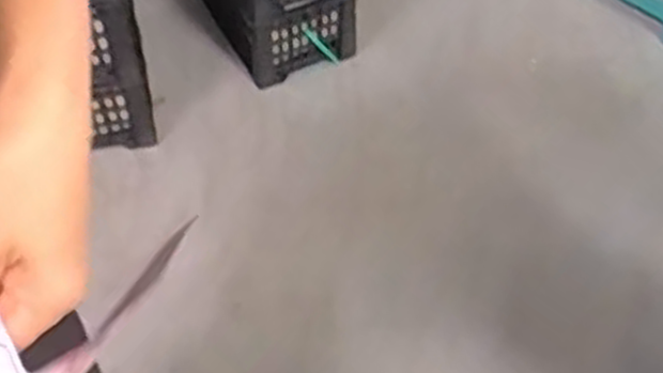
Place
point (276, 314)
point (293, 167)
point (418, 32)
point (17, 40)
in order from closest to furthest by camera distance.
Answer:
point (17, 40), point (276, 314), point (293, 167), point (418, 32)

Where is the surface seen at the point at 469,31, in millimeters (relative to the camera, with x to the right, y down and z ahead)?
(264, -294, 1571)

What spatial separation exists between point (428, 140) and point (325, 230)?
0.261 m

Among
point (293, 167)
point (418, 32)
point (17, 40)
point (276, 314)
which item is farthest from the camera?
point (418, 32)

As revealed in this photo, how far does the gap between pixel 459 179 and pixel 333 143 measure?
226 mm

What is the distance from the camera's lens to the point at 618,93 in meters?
1.538

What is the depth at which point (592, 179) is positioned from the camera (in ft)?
4.644

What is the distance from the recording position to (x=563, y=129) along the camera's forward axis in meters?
1.483

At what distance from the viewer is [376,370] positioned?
117.1 centimetres

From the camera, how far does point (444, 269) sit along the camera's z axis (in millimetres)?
1298

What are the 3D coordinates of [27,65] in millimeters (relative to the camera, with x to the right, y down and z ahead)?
(-110, -44, 307)

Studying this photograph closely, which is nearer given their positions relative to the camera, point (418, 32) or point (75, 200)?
point (75, 200)

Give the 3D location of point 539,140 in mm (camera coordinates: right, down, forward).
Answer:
(371, -82, 1470)

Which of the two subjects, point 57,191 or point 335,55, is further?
point 335,55

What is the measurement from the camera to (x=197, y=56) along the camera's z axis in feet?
4.982

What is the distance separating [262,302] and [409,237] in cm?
26.9

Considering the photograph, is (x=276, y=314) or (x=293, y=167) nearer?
(x=276, y=314)

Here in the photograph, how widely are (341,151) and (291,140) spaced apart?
0.089 metres

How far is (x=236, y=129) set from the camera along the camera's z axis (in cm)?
143.7

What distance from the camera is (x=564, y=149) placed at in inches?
57.14

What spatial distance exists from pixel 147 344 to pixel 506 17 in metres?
0.921

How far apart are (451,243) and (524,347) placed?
210mm

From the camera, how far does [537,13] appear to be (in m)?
1.633
